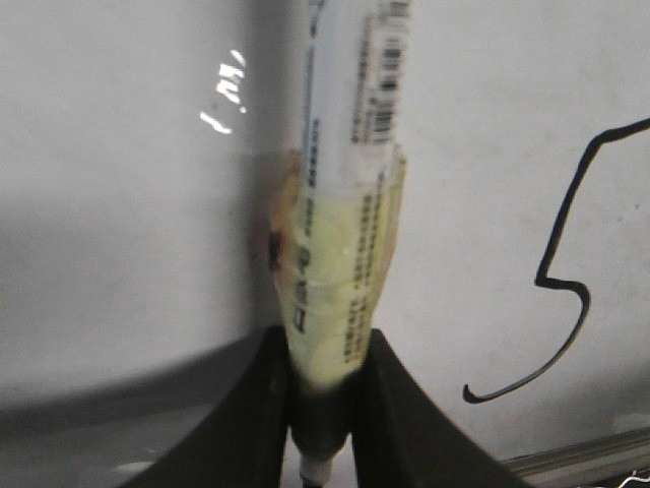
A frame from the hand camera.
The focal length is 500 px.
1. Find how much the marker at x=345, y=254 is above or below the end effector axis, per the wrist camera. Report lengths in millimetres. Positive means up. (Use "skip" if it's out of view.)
38
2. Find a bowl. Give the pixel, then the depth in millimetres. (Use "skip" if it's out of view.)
skip
